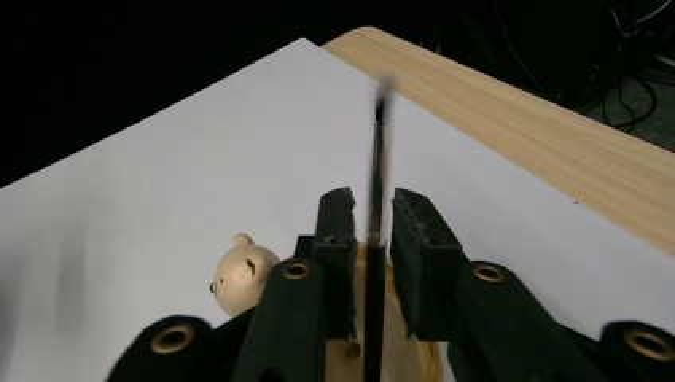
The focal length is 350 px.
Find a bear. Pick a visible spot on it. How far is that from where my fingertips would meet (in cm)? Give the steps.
Where the fingertips would meet: at (364, 211), depth ≈ 11.2 cm
Bear: at (241, 276), depth ≈ 11.6 cm
Forward = object depth - fingertip depth = 11.6 - 11.2 = 0.4 cm
Right of the fingertips ≈ -4.1 cm
Down from the fingertips ≈ 2.2 cm
Straight-line distance = √(forward² + right² + down²) = √(0.4² + (-4.1)² + 2.2²) = 4.7 cm
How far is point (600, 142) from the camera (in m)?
0.274
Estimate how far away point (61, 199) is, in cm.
36.6
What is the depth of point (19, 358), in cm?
24.5
